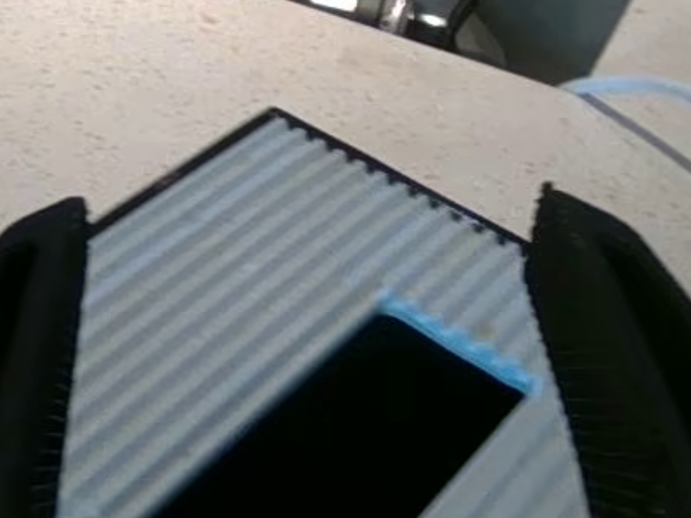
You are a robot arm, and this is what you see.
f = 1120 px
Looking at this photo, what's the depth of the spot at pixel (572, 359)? Roughly 10.5 cm.
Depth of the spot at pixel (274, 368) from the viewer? Roughly 17.9 cm.
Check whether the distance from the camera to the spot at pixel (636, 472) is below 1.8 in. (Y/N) N.
